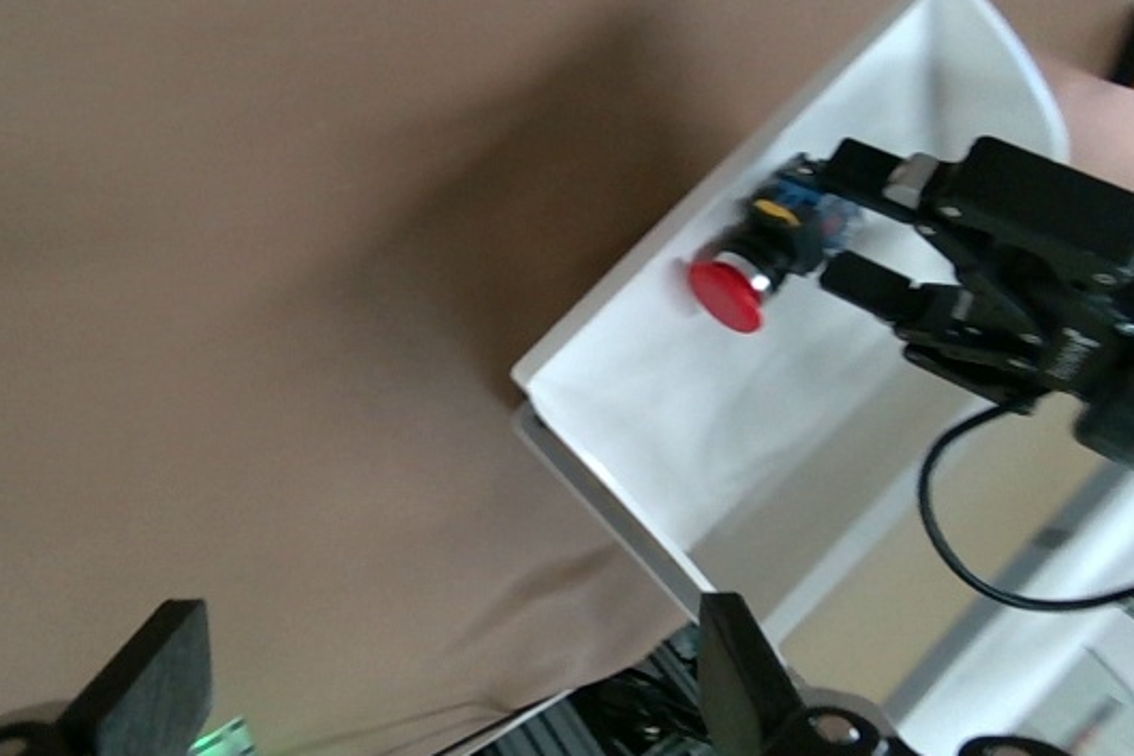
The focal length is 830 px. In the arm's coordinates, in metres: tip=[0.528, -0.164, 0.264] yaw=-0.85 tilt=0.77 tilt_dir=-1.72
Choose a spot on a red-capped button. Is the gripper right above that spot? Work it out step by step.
Red-capped button: at (722, 285)
Going straight down, the gripper lands at: (136, 119)
Gap right in the picture: about 0.192 m
Gap up in the picture: about -0.066 m
Picture right, in the arm's axes = (cos(yaw), sin(yaw)) = (cos(-0.85), sin(-0.85)) = (0.660, -0.751)
Picture up, in the arm's axes = (-sin(yaw), cos(yaw)) = (0.751, 0.660)
Move = gap right * picture right + gap up * picture up = 0.192 * (0.660, -0.751) + (-0.066) * (0.751, 0.660) = (0.077, -0.188) m
Target = tip + move = (0.528, -0.164) + (0.077, -0.188) = (0.605, -0.352) m
Length of the move = sqrt(0.077^2 + (-0.188)^2) = 0.203 m
Lined up (within 0.02 m)? 0.203 >= 0.02, so no
